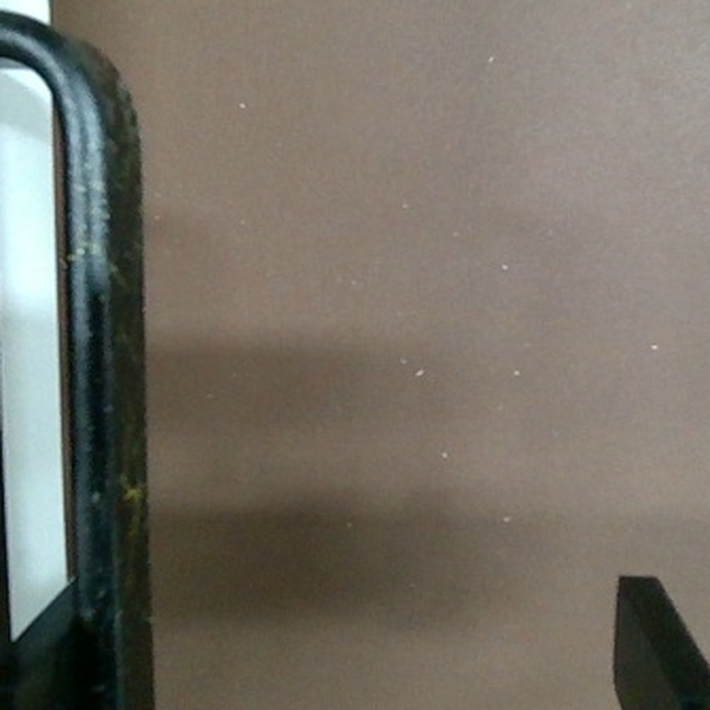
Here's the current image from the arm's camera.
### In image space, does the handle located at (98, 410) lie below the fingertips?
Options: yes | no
no

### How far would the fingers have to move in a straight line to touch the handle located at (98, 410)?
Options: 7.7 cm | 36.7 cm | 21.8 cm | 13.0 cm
7.7 cm

